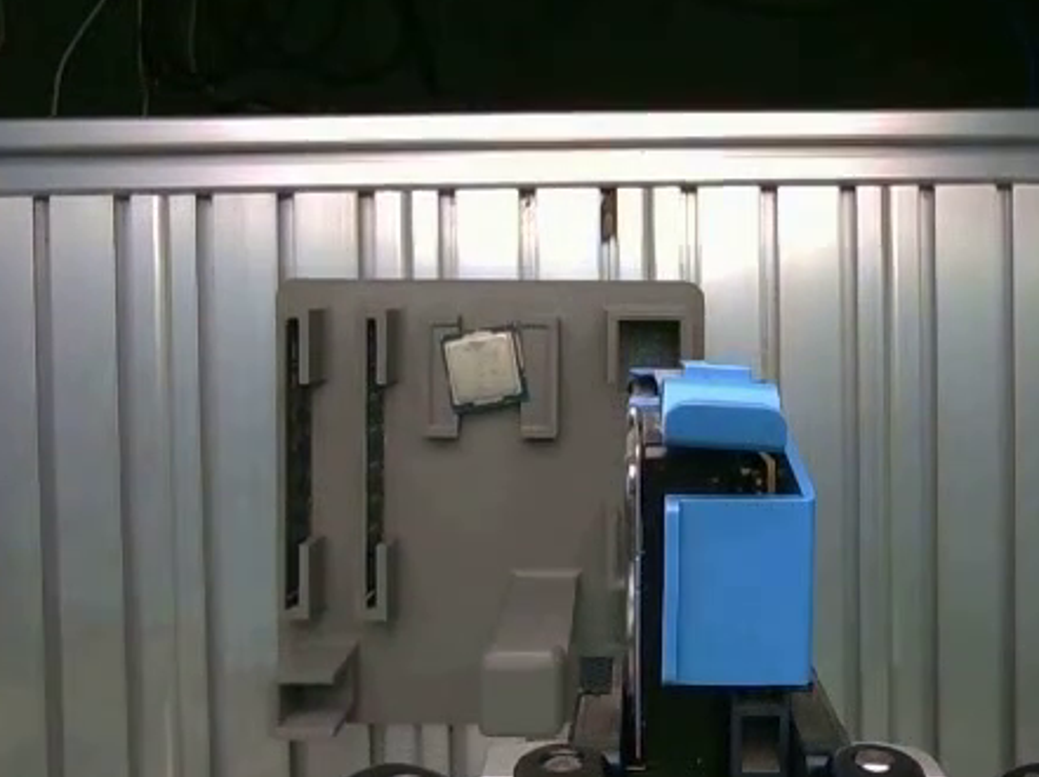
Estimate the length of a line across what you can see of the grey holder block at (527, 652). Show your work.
Real size: about 3.0 cm
Edges: (489, 652), (574, 654)
Size in the image = sqrt((574 - 489)^2 + (654 - 652)^2) = 85 px
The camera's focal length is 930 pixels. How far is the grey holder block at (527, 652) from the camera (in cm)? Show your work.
Distance from the camera = focal length * real size / size in the image = 930 * 3.0 / 85 = 32.8 cm
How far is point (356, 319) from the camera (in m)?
0.44
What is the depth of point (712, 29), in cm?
125.8
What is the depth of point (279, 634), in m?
0.45
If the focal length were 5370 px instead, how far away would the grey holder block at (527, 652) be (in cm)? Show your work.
Distance from the camera = focal length * real size / size in the image = 5370 * 3.0 / 85 = 189.5 cm
